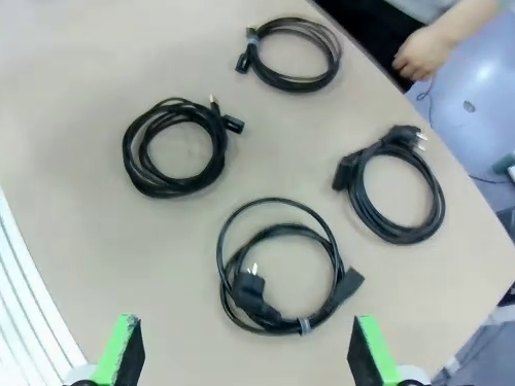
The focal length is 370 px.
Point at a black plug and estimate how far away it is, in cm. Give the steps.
Pixel: (249, 284)
Opposite edges: (240, 273), (262, 318)
Size in the image = √((262 - 240)² + (318 - 273)²) = 50 px
Physical size ≈ 5.8 cm
Distance from the camera = focal length · physical size / size in the image = 370 · 5.8 / 50 = 42.9 cm
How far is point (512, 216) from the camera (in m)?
1.014
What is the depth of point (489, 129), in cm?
163.5
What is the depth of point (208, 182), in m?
0.467
